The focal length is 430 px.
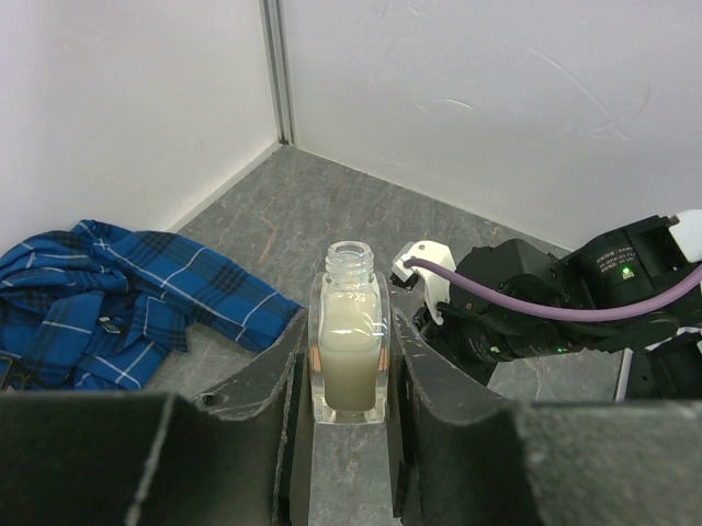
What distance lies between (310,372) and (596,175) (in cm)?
70.4

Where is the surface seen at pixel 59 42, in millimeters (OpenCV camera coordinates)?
(-352, -263, 502)

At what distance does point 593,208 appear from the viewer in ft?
2.325

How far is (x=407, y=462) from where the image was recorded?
0.084 m

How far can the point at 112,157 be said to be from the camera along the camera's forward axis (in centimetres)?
61.4

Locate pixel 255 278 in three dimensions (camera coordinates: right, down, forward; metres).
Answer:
(-0.144, 0.020, 0.607)

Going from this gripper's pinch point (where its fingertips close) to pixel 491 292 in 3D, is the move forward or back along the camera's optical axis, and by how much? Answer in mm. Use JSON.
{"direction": "forward", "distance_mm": 155}

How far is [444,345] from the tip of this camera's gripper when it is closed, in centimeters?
28.3

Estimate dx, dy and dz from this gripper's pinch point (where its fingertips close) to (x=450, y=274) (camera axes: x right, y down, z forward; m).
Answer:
(0.075, -0.011, 0.191)

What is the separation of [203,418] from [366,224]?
722 mm

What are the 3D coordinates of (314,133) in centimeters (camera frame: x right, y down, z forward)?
(-9.1, -27.8, 90.8)

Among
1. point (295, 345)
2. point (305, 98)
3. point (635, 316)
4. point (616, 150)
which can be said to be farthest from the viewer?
point (305, 98)

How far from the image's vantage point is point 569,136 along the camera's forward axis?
2.146 feet

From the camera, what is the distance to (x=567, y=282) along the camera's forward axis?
1.085ft

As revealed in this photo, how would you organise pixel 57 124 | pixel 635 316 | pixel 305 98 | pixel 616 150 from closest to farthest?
pixel 635 316, pixel 57 124, pixel 616 150, pixel 305 98

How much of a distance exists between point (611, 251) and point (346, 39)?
60.2cm

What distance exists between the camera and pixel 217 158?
80.6 cm

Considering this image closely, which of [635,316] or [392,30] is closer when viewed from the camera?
[635,316]

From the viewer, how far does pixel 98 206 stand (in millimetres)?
624

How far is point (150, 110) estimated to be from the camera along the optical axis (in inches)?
25.25

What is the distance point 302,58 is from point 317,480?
71.1 centimetres

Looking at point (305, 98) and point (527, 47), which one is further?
point (305, 98)

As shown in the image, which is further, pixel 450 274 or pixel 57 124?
pixel 57 124

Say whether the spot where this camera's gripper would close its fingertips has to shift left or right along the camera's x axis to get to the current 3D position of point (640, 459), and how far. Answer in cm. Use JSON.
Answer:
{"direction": "right", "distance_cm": 2.2}

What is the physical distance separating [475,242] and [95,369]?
1.915 ft

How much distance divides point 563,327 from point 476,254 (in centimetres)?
8.6

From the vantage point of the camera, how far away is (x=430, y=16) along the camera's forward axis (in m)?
0.643
